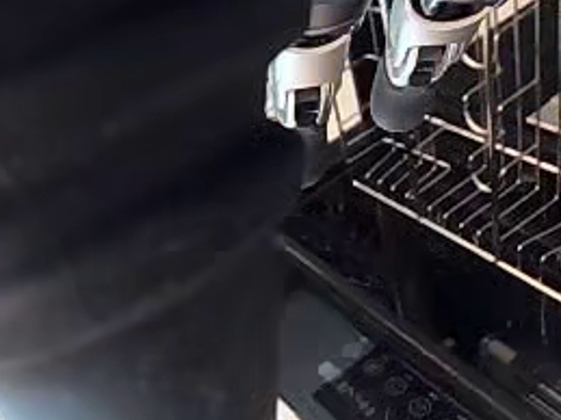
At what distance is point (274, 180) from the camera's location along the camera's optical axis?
0.06 m

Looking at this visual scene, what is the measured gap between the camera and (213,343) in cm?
6.2

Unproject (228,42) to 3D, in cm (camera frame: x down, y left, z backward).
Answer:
(-1.4, 0.5, -5.8)

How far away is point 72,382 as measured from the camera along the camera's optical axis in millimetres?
57

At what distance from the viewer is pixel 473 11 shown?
0.16 m

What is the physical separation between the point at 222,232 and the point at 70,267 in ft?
0.05

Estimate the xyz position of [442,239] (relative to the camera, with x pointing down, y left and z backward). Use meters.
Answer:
(0.029, -0.140, -0.632)

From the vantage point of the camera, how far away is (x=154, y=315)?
0.06 m

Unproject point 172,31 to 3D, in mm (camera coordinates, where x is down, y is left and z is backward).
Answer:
(-14, 9, -54)

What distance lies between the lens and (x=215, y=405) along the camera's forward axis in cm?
6.3

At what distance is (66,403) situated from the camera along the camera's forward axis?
0.06 meters

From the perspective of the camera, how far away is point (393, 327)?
560 mm

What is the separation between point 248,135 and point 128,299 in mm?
19

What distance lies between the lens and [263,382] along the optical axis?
0.07 metres
